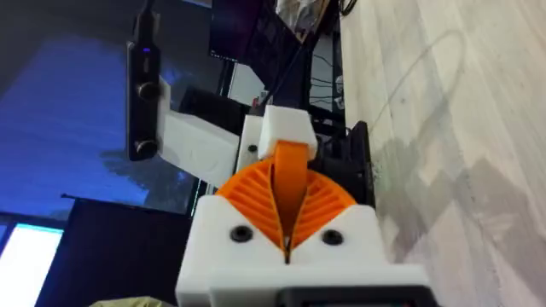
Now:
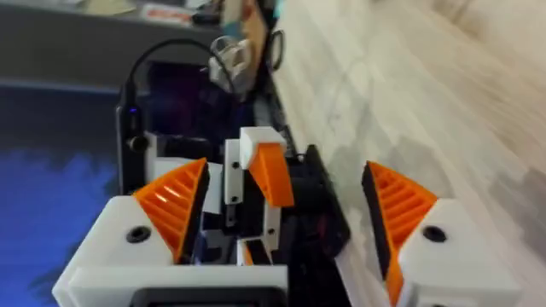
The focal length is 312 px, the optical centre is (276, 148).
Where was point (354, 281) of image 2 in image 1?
hidden
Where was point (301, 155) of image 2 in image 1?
[348, 130]
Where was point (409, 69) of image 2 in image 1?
[528, 72]
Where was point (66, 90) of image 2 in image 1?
out of view
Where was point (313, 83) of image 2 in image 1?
[384, 47]
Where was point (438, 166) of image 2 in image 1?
[522, 226]
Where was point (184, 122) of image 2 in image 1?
[241, 48]
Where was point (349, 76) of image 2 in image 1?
[433, 52]
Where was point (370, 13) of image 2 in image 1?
out of view
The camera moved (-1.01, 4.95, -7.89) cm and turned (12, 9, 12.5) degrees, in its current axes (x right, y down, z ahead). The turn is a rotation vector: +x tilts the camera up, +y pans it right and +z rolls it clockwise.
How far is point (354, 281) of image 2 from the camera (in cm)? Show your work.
Same point in image 1: hidden, so can't triangulate
Depth ≈ 44.7 cm
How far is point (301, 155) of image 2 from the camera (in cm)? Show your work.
Same point in image 1: (348, 130)
Lens distortion: small
With the camera's turn undone = (348, 130) rotated by (-12, -9, -12.5) degrees = (300, 185)
Shift in y = 185 - 155 = 30 px
Pixels from centre = 185 - 148 = 37 px
Depth = (focal length * move down - pixels from centre * move ahead) / shift = (312 * 4.95 - 37 * (-7.89)) / 30 = (1544.4 - (-291.93)) / 30 = 1836.33 / 30 = 61.2 cm
